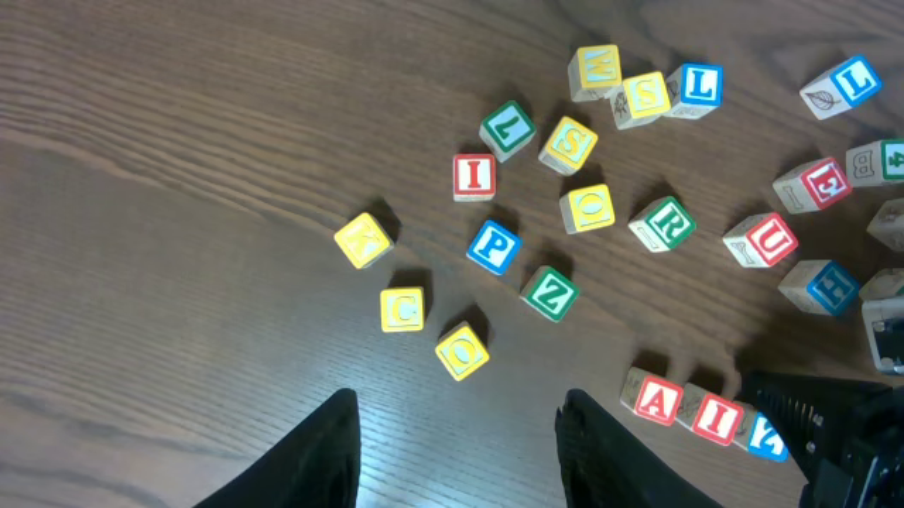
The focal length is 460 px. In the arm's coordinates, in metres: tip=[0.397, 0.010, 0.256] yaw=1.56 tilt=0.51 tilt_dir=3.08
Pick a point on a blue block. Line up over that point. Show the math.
Blue block: pixel (495, 249)
Going straight down, the gripper lands at: (443, 316)
Error right in the picture ≈ 0.035 m
Error up in the picture ≈ 0.051 m
Picture right, in the arm's axes = (cos(yaw), sin(yaw)) = (cos(1.56), sin(1.56)) = (0.011, 1.000)
Picture up, in the arm's axes = (-sin(yaw), cos(yaw)) = (-1.000, 0.011)
Move = error right * picture right + error up * picture up = 0.035 * (0.011, 1.000) + 0.051 * (-1.000, 0.011) = (-0.051, 0.036) m
Target = tip + move = (0.397, 0.010) + (-0.051, 0.036) = (0.346, 0.046) m
Distance to move = sqrt((-0.051)^2 + 0.036^2) = 0.062 m
Lined up already (within 0.02 m)? 0.062 >= 0.02, so no
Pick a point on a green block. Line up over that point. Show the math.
Green block: pixel (551, 294)
Going straight down, the gripper lands at: (443, 316)
Error right in the picture ≈ 0.077 m
Error up in the picture ≈ 0.020 m
Picture right, in the arm's axes = (cos(yaw), sin(yaw)) = (cos(1.56), sin(1.56)) = (0.011, 1.000)
Picture up, in the arm's axes = (-sin(yaw), cos(yaw)) = (-1.000, 0.011)
Move = error right * picture right + error up * picture up = 0.077 * (0.011, 1.000) + 0.020 * (-1.000, 0.011) = (-0.019, 0.077) m
Target = tip + move = (0.397, 0.010) + (-0.019, 0.077) = (0.378, 0.087) m
Distance to move = sqrt((-0.019)^2 + 0.077^2) = 0.079 m
Lined up already (within 0.02 m)? 0.079 >= 0.02, so no
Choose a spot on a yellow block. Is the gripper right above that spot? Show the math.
Yellow block: pixel (462, 353)
Going straight down, the gripper lands at: (443, 316)
Error right in the picture ≈ 0.013 m
Error up in the picture ≈ -0.023 m
Picture right, in the arm's axes = (cos(yaw), sin(yaw)) = (cos(1.56), sin(1.56)) = (0.011, 1.000)
Picture up, in the arm's axes = (-sin(yaw), cos(yaw)) = (-1.000, 0.011)
Move = error right * picture right + error up * picture up = 0.013 * (0.011, 1.000) + (-0.023) * (-1.000, 0.011) = (0.023, 0.013) m
Target = tip + move = (0.397, 0.010) + (0.023, 0.013) = (0.420, 0.023) m
Distance to move = sqrt(0.023^2 + 0.013^2) = 0.026 m
Lined up (within 0.02 m)? 0.026 >= 0.02, so no
